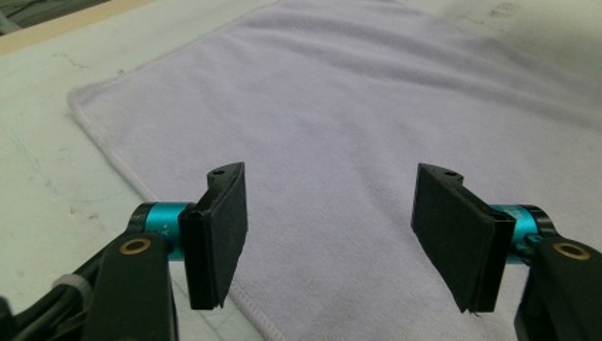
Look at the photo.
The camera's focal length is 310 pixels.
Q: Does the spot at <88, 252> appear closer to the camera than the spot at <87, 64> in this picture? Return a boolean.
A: true
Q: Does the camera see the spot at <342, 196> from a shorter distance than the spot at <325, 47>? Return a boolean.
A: true
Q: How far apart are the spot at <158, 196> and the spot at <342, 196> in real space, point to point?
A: 11.6 centimetres
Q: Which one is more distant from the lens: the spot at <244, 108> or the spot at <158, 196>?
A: the spot at <244, 108>
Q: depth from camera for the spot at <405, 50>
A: 30.4 centimetres
